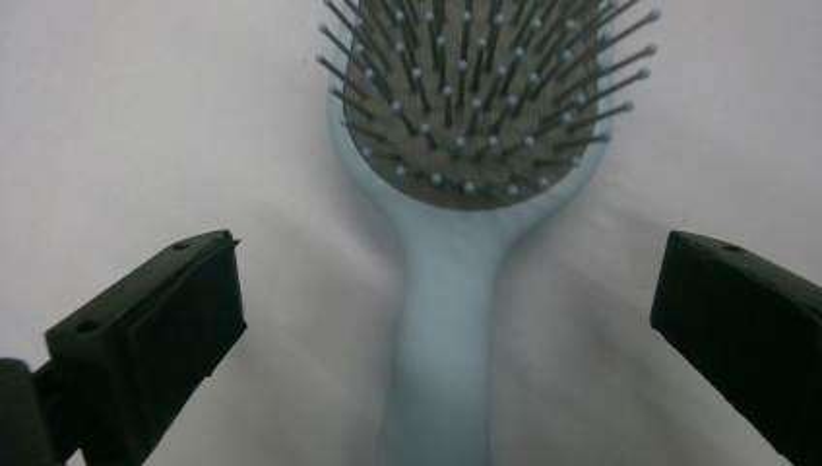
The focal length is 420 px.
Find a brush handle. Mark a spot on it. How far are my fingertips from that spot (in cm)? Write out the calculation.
Where the fingertips would meet: at (443, 257), depth ~ 11.2 cm
Brush handle: at (435, 420), depth ~ 8.9 cm
Ahead = object depth - fingertip depth = 8.9 - 11.2 = -2.3 cm
Right of the fingertips ~ -0.4 cm
Down from the fingertips ~ 3.3 cm
Straight-line distance = sqrt(ahead**2 + right**2 + down**2) = sqrt((-2.3)**2 + (-0.4)**2 + 3.3**2) = 4.0 cm
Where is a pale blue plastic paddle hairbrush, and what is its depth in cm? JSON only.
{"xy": [475, 82], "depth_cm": 9.4}
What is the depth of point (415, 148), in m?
0.097
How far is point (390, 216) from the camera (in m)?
0.101
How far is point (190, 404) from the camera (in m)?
0.111
